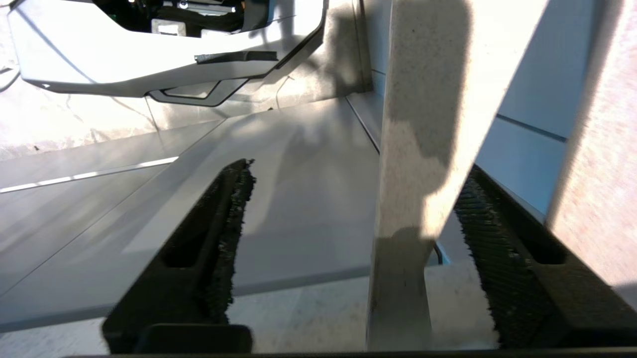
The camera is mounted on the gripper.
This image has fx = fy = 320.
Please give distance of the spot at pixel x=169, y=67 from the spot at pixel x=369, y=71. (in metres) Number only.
0.508
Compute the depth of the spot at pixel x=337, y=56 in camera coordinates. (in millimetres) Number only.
867
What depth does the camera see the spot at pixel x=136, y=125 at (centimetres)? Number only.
89.0
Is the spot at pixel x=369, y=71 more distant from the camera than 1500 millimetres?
no
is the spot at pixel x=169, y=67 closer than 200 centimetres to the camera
yes
